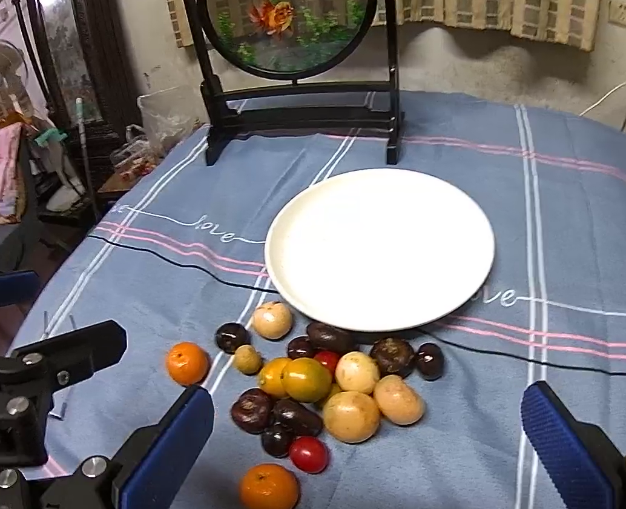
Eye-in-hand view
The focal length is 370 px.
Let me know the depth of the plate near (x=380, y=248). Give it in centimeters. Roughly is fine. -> 43
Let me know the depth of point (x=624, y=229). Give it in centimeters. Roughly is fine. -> 36
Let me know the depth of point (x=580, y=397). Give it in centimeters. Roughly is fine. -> 25
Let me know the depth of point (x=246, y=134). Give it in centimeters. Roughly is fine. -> 72
